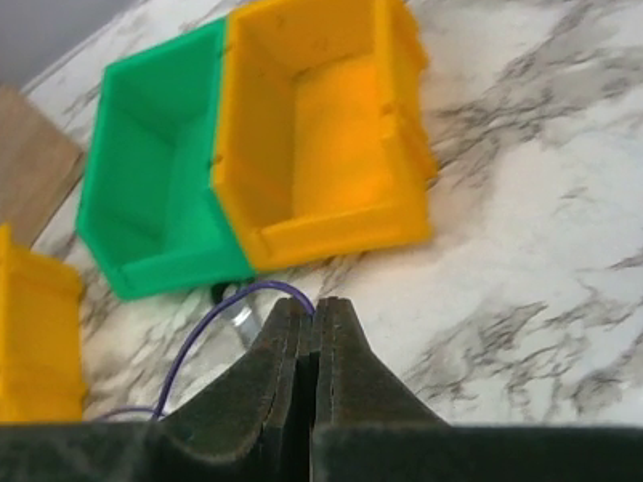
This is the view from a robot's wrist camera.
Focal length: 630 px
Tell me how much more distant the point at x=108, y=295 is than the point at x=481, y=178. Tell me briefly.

5.2 inches more distance.

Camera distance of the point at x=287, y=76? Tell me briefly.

Estimated at 19.0 inches.

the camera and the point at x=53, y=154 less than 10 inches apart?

nope

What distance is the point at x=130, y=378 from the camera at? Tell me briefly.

18.6 inches or so.

